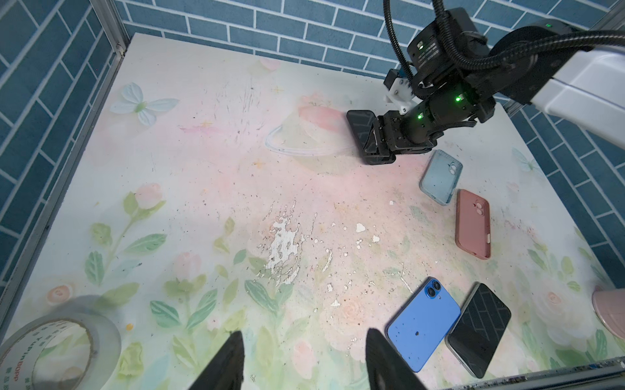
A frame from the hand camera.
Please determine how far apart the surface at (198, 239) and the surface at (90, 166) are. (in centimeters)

21.8 centimeters

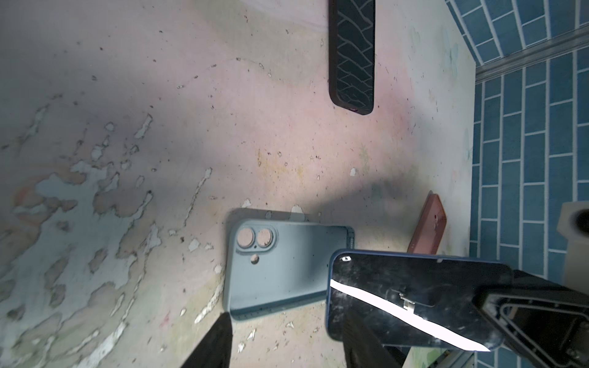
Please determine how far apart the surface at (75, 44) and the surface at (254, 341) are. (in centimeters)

21.7 centimeters

